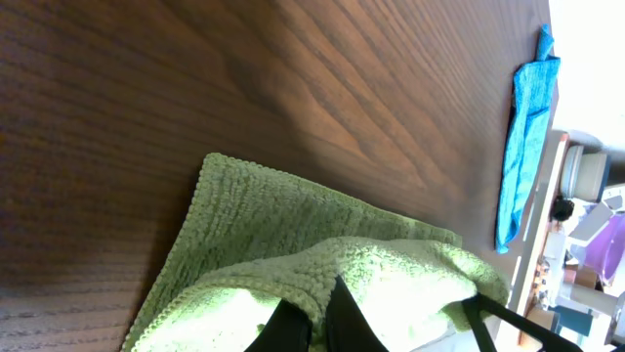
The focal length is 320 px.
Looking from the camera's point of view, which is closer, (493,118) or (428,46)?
(428,46)

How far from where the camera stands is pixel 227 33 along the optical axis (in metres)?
0.114

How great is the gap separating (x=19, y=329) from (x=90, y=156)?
0.165 ft

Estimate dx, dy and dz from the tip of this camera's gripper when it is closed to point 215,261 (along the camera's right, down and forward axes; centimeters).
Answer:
(-3.8, -0.1, 2.8)

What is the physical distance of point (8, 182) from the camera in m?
0.079

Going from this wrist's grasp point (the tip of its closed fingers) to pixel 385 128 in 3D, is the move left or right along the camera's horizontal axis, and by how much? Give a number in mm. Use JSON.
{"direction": "right", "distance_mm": 46}

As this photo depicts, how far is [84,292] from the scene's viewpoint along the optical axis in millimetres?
96

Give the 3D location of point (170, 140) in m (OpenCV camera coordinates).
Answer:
(-0.049, -0.012, 0.106)

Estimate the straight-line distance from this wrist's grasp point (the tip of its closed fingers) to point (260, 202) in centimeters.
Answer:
4.8

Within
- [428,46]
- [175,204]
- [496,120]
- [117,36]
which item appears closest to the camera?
[117,36]

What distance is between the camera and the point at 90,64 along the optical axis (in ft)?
0.283

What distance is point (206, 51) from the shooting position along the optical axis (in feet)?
0.359

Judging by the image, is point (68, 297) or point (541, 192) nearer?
point (68, 297)

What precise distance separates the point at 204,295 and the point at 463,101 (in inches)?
11.28

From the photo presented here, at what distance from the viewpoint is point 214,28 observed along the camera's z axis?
11.0 centimetres

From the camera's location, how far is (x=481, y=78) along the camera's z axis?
32.7 centimetres

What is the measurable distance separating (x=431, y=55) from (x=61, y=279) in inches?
9.60

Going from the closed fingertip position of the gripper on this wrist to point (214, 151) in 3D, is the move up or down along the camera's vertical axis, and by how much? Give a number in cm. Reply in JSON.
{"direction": "up", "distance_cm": 4.3}

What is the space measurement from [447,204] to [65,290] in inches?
12.24

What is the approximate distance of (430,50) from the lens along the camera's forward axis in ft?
0.758

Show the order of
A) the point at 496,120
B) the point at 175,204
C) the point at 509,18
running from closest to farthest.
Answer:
the point at 175,204 → the point at 509,18 → the point at 496,120

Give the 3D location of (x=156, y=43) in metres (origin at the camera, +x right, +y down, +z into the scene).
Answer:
(-0.049, -0.041, 0.097)

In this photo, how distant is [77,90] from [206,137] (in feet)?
0.132

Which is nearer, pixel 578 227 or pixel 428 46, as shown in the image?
pixel 428 46

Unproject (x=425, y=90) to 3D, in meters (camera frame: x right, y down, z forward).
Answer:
(0.082, -0.064, 0.237)

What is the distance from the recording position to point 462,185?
345mm
